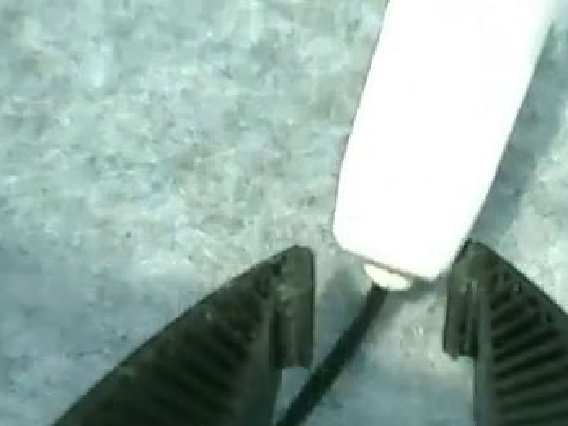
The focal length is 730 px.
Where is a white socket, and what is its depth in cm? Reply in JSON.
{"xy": [454, 92], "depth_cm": 11.0}
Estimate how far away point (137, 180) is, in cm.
13.9
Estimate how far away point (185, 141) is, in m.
0.137
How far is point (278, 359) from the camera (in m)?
0.109
